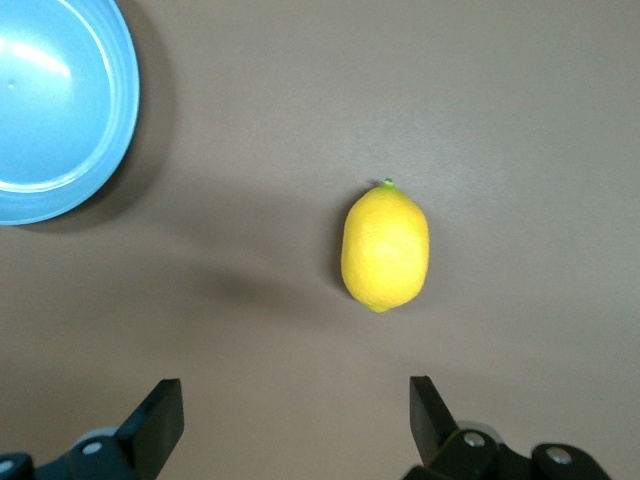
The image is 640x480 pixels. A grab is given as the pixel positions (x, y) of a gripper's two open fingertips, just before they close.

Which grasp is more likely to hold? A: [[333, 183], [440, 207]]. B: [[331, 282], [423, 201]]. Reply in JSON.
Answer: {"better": "B", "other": "slips"}

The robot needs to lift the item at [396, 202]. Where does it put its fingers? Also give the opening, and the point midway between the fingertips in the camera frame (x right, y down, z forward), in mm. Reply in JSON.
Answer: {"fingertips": [[327, 238], [437, 251]], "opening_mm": 79, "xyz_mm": [43, 2, 275]}

